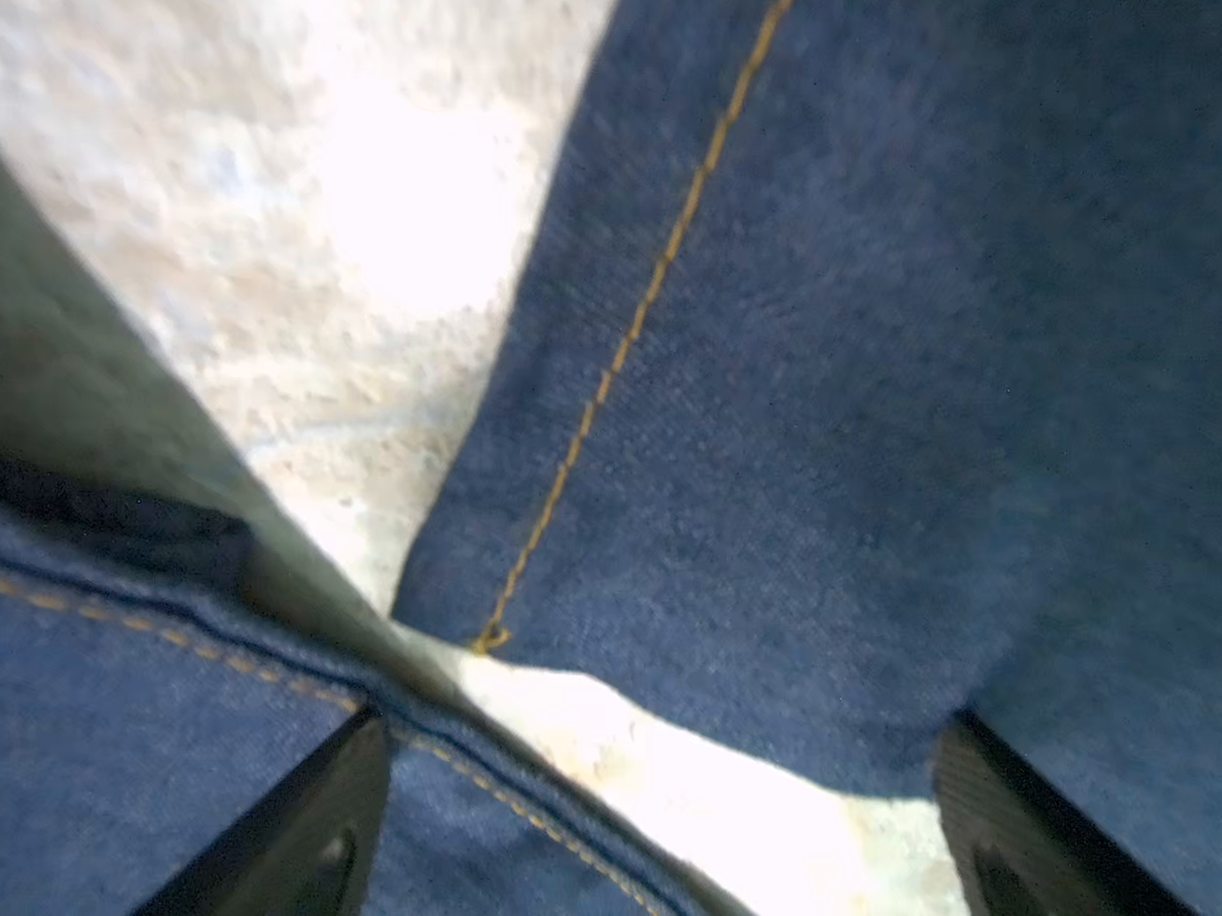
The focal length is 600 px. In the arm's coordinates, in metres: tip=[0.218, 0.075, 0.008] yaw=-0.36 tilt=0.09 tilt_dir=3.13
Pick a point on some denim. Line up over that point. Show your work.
Denim: pixel (62, 707)
Spot straight below the gripper: (645, 720)
Offset right in the image ≈ -0.086 m
Offset up in the image ≈ 0.009 m
Image right, in the arm's axes = (cos(yaw), sin(yaw)) = (cos(-0.36), sin(-0.36)) = (0.936, -0.352)
Image up, in the arm's axes = (-sin(yaw), cos(yaw)) = (0.352, 0.936)
Move = offset right × image right + offset up × image up = -0.086 × (0.936, -0.352) + 0.009 × (0.352, 0.936) = (-0.077, 0.039) m
New position = tip + move = (0.218, 0.075) + (-0.077, 0.039) = (0.141, 0.114) m
Length of the move = √((-0.077)² + 0.039²) = 0.086 m
Lined up already (within 0.02 m)? 0.086 ≥ 0.02, so no
